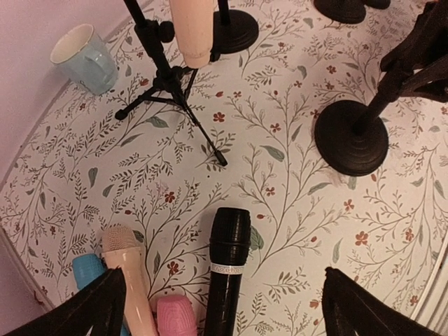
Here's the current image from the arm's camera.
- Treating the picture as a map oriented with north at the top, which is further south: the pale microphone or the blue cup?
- The pale microphone
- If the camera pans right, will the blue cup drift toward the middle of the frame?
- No
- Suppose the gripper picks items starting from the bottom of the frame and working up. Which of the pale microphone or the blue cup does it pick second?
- The blue cup
